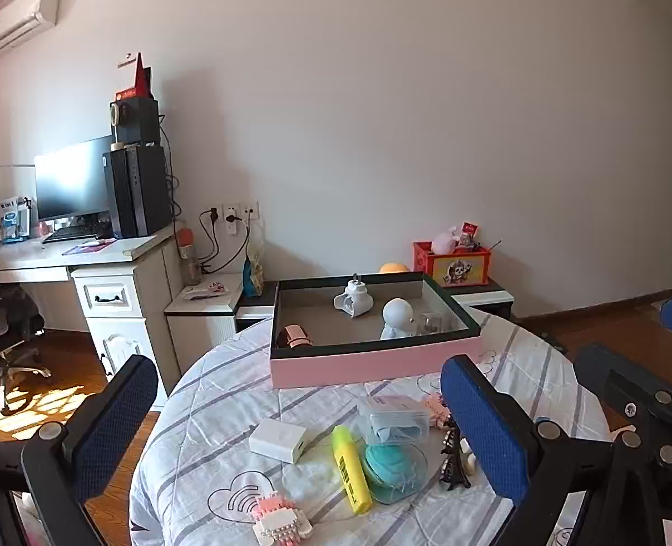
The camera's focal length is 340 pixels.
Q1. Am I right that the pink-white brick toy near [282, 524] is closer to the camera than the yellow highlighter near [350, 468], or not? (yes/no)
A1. yes

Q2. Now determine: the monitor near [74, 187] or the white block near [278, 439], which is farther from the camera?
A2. monitor

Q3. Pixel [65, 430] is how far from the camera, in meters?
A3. 0.06

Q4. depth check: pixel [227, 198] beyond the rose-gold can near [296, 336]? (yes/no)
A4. yes

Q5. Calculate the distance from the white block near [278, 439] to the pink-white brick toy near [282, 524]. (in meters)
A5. 0.10

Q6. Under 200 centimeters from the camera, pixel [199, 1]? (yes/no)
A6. yes

